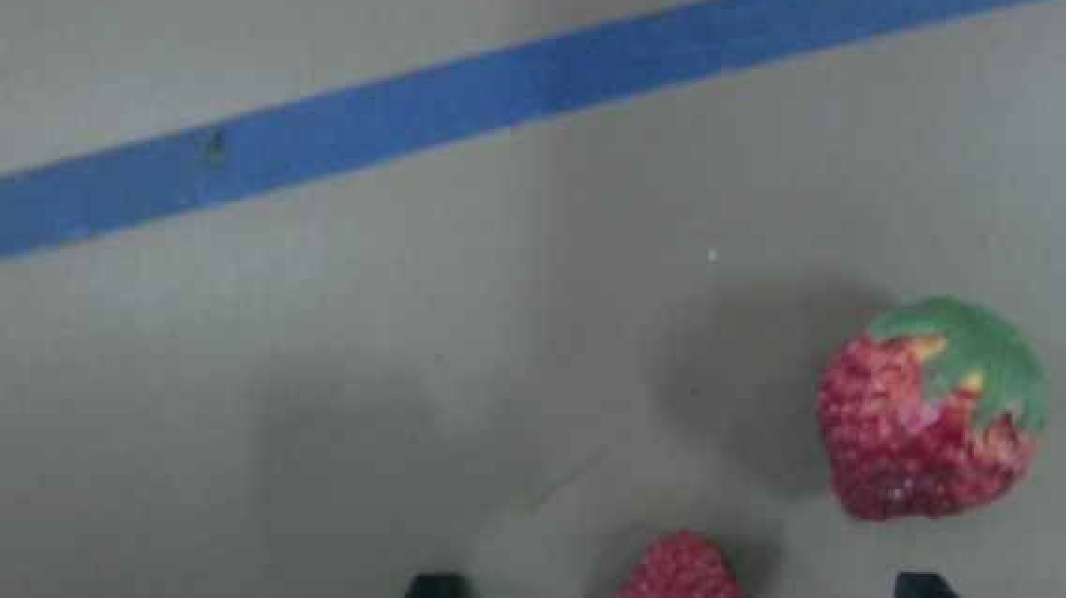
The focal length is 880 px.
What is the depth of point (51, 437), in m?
0.121
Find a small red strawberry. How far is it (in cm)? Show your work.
Pixel: (931, 400)
Edges: (822, 434), (1043, 383)
Apparent size = sqrt((1043 - 822)^2 + (434 - 383)^2) = 227 px
Actual size: about 3.2 cm
Depth = focal length * actual size / apparent size = 880 * 3.2 / 227 = 12.4 cm
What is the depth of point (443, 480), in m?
0.136
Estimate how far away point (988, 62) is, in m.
0.129
